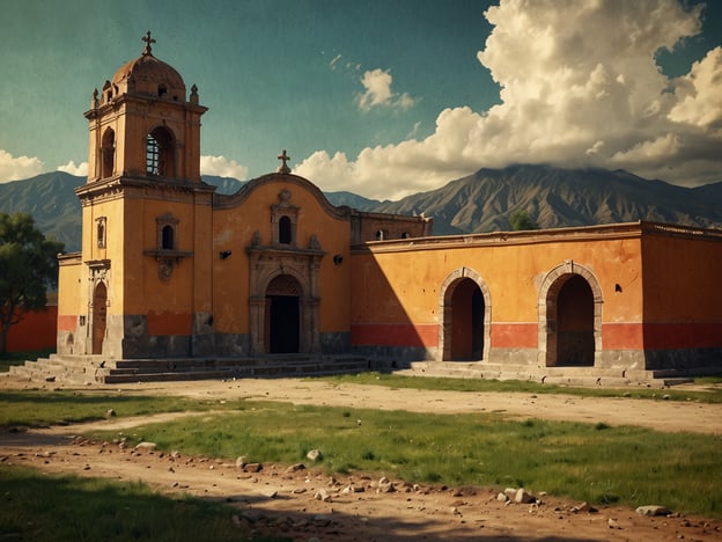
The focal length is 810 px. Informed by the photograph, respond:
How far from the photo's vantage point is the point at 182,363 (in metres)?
27.0

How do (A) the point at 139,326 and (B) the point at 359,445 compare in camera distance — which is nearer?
(B) the point at 359,445

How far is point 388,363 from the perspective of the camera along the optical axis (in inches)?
1225

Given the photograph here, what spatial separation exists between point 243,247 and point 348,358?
234 inches

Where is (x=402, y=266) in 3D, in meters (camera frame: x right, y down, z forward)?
(1.63, -0.16, 31.91)

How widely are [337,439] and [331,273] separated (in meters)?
21.3

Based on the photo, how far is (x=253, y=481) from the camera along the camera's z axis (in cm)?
1009

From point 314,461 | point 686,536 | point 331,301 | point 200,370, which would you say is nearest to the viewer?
point 686,536

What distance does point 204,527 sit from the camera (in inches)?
291

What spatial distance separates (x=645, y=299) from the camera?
24828mm

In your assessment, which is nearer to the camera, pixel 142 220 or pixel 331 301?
pixel 142 220

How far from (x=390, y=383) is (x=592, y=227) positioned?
8.11m

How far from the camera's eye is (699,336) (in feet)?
87.0

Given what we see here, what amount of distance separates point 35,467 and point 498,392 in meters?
13.9

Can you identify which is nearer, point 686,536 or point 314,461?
point 686,536

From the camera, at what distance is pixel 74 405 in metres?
17.6

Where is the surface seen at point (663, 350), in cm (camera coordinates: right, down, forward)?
(945, 247, 2514)

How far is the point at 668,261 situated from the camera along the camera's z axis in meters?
25.6

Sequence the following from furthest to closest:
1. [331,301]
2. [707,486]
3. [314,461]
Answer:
[331,301] → [314,461] → [707,486]

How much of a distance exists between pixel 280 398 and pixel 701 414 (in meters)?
9.63

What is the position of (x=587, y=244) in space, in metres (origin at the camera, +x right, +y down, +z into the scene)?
(7.33, -0.84, 26.09)

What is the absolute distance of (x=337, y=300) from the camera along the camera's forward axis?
110ft

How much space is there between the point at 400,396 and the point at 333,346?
1261 cm
